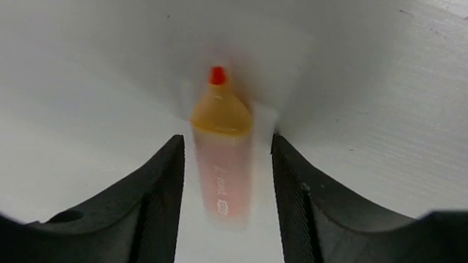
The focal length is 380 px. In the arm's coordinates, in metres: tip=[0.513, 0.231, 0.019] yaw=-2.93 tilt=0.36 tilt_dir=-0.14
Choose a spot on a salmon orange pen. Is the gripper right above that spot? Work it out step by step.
Salmon orange pen: at (219, 179)
Going straight down, the gripper lands at: (227, 141)
Error right in the picture ≈ -0.002 m
Error up in the picture ≈ -0.022 m
Picture right, in the arm's axes = (cos(yaw), sin(yaw)) = (cos(-2.93), sin(-2.93)) = (-0.978, -0.210)
Picture up, in the arm's axes = (-sin(yaw), cos(yaw)) = (0.210, -0.978)
Move = error right × picture right + error up × picture up = -0.002 × (-0.978, -0.210) + (-0.022) × (0.210, -0.978) = (-0.003, 0.022) m
Target = tip + move = (0.513, 0.231) + (-0.003, 0.022) = (0.510, 0.253) m
Distance to move = √((-0.003)² + 0.022²) = 0.022 m
Lined up (within 0.02 m)? 0.022 ≥ 0.02, so no
